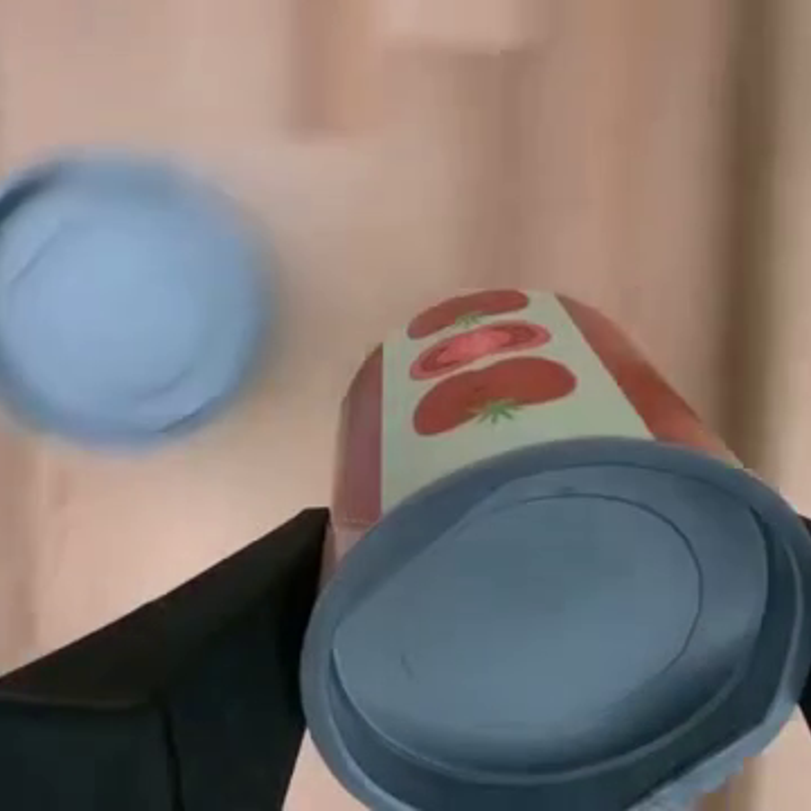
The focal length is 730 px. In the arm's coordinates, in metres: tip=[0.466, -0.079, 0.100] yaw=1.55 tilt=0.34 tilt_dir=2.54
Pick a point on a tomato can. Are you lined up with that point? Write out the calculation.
Tomato can: pixel (528, 530)
Where the gripper would land: (555, 535)
Offset right in the image ~ -0.011 m
Offset up in the image ~ 0.007 m
Image right, in the arm's axes = (cos(yaw), sin(yaw)) = (cos(1.55), sin(1.55)) = (0.021, 1.000)
Image up, in the arm's axes = (-sin(yaw), cos(yaw)) = (-1.000, 0.021)
Move = offset right * image right + offset up * image up = -0.011 * (0.021, 1.000) + 0.007 * (-1.000, 0.021) = (-0.007, -0.011) m
New position = tip + move = (0.466, -0.079) + (-0.007, -0.011) = (0.459, -0.090) m
Length of the move = sqrt((-0.007)**2 + (-0.011)**2) = 0.013 m
Lined up (within 0.02 m)? 0.013 < 0.02, so yes
